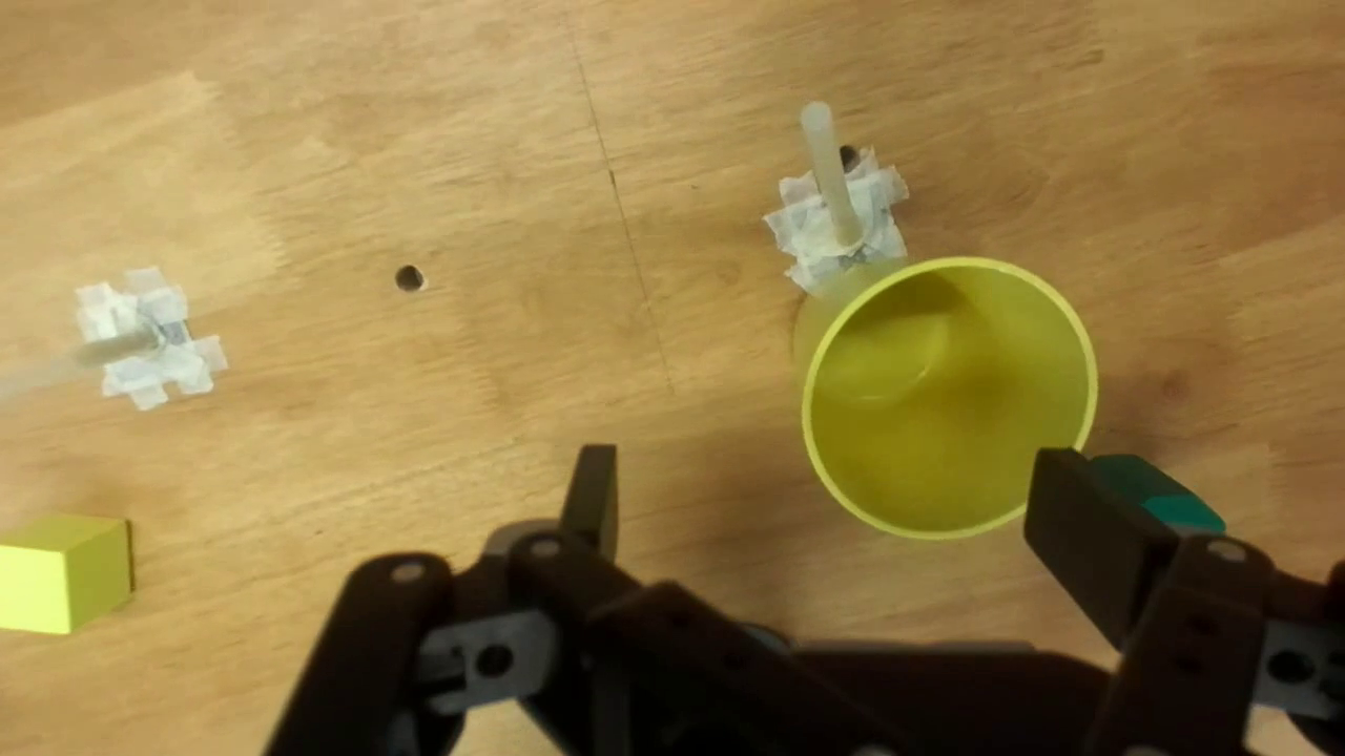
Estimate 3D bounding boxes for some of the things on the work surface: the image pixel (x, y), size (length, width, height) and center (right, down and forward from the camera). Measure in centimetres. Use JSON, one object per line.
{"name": "translucent plastic stick", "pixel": [816, 123], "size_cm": [4.9, 0.8, 8.6], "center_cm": [4.5, -5.4, 22.1]}

